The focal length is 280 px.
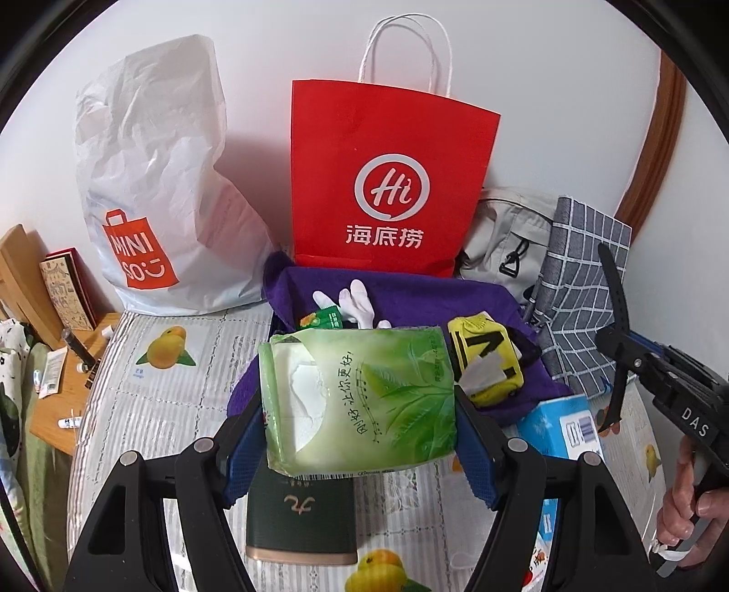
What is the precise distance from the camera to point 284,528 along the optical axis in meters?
0.147

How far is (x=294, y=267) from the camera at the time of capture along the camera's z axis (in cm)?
35.7

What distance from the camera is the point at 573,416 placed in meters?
0.227

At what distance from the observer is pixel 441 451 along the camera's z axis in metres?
0.094

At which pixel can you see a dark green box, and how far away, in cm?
(301, 515), 15.5 cm

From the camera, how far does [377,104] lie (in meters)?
0.218

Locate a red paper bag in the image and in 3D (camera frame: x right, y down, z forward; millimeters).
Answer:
(392,182), at (36, -147, 284)

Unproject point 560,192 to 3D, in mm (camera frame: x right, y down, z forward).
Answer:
(396, -245, 410)

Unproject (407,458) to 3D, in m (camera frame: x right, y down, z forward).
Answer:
(0.017, 0.051, 0.091)

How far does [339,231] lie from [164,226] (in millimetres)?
201

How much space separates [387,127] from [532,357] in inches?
11.84

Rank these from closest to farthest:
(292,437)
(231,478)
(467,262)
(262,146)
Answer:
(231,478), (292,437), (262,146), (467,262)

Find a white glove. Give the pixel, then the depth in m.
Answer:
(360,303), 0.331 m

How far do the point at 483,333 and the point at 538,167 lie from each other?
13.49 inches

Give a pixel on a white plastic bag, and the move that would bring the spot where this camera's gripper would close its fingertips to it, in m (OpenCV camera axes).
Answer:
[155,182], offset (-0.176, -0.150, 0.042)

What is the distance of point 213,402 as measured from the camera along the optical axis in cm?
26.1

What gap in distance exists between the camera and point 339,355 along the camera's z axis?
0.334 ft

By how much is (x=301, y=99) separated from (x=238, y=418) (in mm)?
276

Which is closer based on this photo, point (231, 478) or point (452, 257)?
point (231, 478)

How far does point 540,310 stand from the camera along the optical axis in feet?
1.127

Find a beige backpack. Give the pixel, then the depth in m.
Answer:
(506, 237), 0.364 m

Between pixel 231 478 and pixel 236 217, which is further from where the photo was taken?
pixel 236 217

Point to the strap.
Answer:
[619,305]
